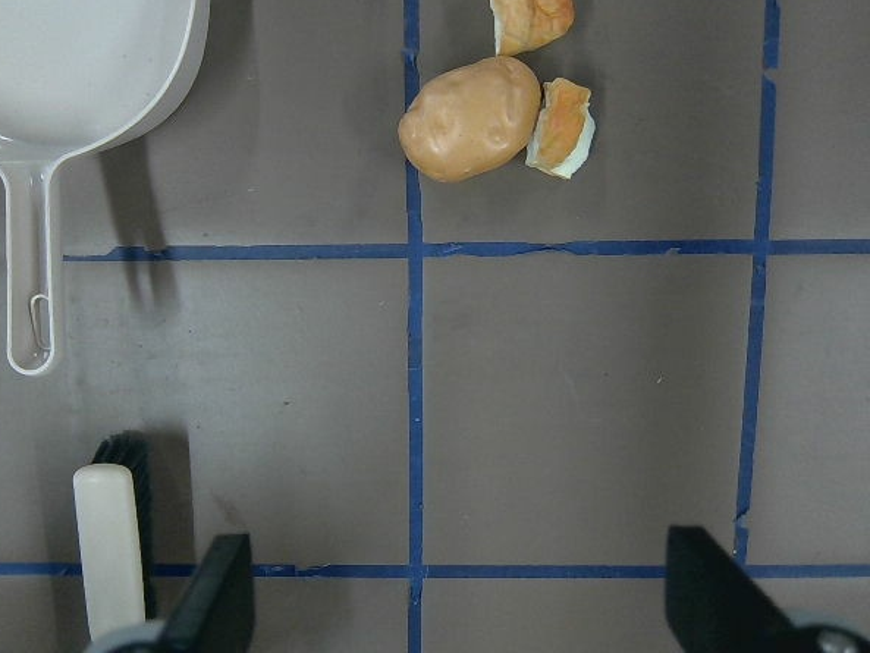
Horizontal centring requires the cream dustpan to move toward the right.
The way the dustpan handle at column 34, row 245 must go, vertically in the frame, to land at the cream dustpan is up.
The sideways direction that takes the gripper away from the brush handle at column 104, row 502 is right.
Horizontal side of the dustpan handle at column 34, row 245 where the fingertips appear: right
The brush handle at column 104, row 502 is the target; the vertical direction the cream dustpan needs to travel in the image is down.
